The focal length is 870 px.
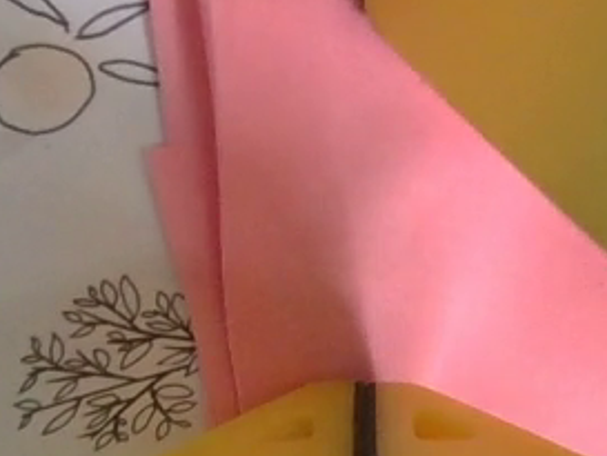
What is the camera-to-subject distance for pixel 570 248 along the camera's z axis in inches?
4.02

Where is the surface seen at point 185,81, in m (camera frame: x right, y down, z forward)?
(-0.011, -0.013, 0.077)

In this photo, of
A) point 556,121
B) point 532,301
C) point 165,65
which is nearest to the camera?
point 556,121

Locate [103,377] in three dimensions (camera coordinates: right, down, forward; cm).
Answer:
(-1.9, 1.4, 8.6)

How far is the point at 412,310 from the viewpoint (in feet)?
0.314

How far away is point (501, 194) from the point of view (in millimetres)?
96

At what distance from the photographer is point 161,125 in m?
0.078

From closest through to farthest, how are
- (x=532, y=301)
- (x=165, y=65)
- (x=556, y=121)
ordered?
(x=556, y=121), (x=165, y=65), (x=532, y=301)

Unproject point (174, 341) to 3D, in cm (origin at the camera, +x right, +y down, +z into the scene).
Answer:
(-1.2, 1.1, 8.7)

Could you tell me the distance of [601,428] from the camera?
0.115 meters

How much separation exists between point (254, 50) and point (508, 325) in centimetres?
4.6

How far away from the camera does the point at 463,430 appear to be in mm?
81

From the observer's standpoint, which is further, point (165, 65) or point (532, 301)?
point (532, 301)

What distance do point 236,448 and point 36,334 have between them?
0.068ft

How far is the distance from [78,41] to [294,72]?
2.0cm

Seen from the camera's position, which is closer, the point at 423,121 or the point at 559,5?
the point at 559,5

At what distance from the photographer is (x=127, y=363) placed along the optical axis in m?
0.086

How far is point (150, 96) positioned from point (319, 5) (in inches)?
0.69

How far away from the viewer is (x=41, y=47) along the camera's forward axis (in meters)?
0.071

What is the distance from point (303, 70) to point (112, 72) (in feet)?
0.057

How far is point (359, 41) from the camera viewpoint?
0.082 m

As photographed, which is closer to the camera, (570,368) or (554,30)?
(554,30)
